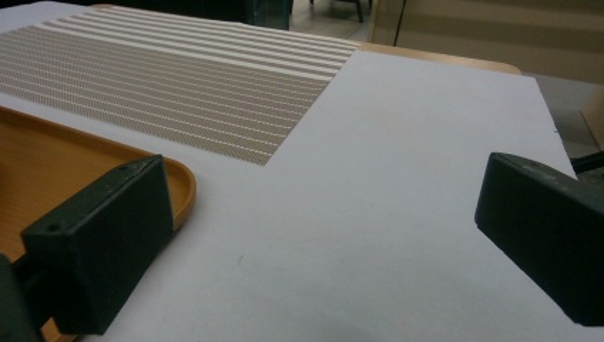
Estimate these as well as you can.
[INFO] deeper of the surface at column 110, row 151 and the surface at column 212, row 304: The surface at column 110, row 151.
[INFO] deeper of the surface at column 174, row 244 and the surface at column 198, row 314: The surface at column 174, row 244.
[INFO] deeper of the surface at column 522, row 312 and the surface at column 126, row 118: The surface at column 126, row 118.
